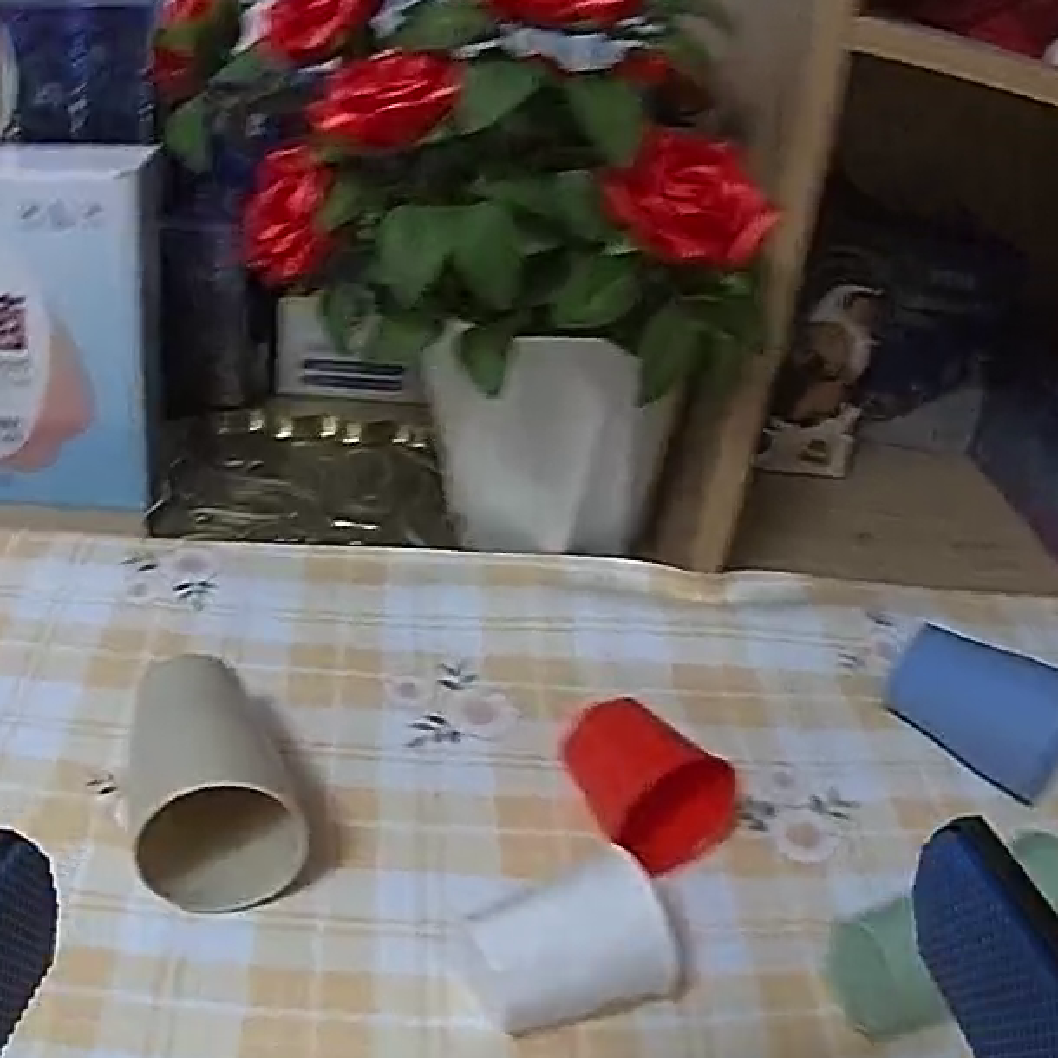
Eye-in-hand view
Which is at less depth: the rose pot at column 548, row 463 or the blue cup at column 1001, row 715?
the blue cup

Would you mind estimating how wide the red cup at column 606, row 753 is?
2.1 inches

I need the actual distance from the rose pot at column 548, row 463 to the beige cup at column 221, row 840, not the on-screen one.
11.3 inches

